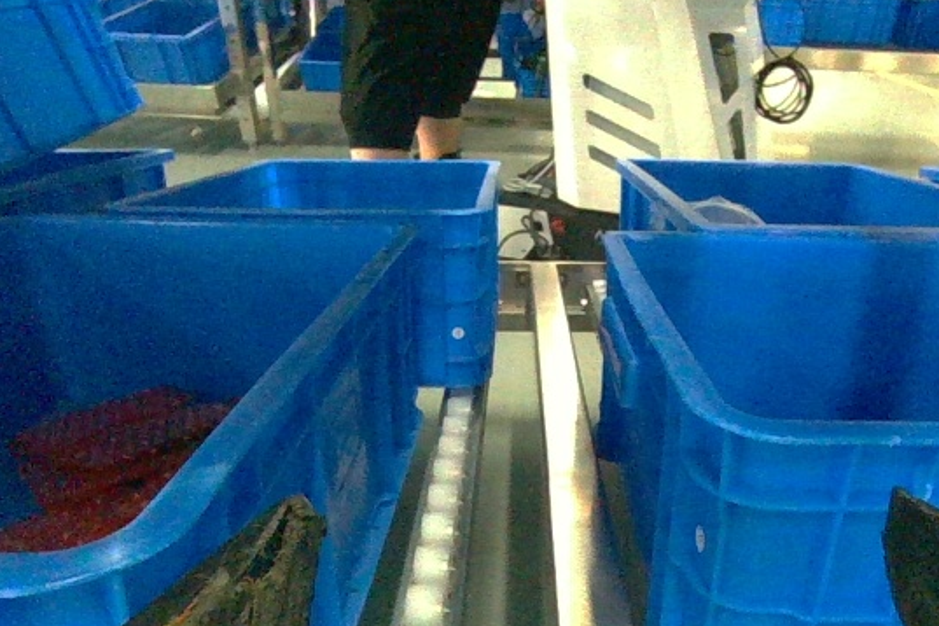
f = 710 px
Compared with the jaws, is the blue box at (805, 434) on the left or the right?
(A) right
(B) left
A
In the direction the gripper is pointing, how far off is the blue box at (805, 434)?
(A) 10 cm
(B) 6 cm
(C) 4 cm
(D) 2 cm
A
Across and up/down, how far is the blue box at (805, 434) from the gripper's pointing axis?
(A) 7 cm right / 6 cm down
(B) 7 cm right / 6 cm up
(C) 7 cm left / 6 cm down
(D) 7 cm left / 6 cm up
A
